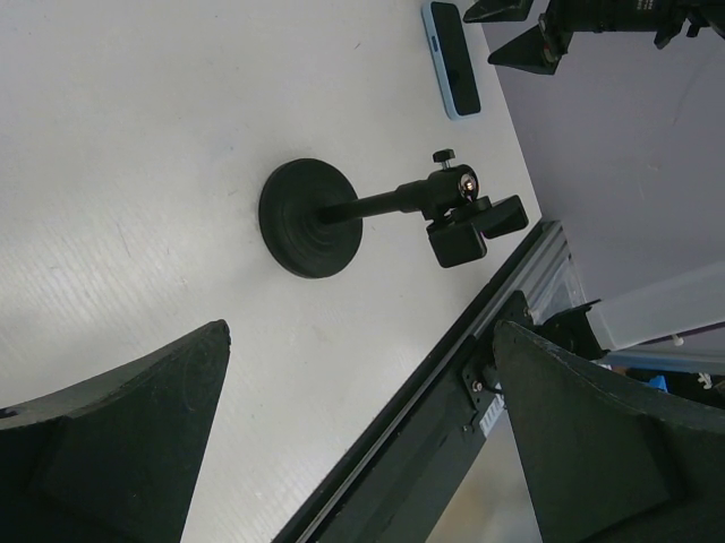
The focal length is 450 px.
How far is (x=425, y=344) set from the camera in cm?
52.9

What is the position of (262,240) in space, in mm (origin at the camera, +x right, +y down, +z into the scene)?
(-89, -33, 385)

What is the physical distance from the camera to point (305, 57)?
0.427 m

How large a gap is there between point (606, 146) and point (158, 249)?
66.8cm

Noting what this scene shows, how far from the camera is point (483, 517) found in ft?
1.941

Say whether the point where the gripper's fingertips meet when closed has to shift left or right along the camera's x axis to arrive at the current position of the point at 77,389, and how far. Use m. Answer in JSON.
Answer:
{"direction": "left", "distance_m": 0.056}

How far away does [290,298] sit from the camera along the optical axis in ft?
1.319

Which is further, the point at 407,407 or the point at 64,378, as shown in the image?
the point at 407,407

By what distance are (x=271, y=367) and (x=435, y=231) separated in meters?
0.192

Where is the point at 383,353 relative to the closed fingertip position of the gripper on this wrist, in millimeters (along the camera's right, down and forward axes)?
(21, 63, 330)

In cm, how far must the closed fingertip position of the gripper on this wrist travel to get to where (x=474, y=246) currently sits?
14.3

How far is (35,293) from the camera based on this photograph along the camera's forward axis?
0.272 metres

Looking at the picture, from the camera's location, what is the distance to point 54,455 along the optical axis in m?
0.067

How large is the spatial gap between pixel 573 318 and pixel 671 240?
333 mm

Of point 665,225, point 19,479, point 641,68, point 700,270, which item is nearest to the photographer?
point 19,479

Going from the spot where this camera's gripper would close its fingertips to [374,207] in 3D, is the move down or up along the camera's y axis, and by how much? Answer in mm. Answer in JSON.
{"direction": "up", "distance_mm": 74}

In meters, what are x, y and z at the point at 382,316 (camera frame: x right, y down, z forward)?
(0.018, 0.040, 0.481)

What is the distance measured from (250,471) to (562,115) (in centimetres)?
67.2

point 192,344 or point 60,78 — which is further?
point 60,78

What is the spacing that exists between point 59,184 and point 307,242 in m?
0.188

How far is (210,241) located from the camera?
1.157 ft

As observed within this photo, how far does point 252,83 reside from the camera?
38.5 cm

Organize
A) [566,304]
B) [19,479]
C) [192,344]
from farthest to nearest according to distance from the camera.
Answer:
[566,304] → [192,344] → [19,479]

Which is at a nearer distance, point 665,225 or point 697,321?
point 697,321

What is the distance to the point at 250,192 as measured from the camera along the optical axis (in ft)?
1.245

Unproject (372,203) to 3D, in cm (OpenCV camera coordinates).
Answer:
(0.6, -6.0, 35.4)

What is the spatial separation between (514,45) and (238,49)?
14.58 inches
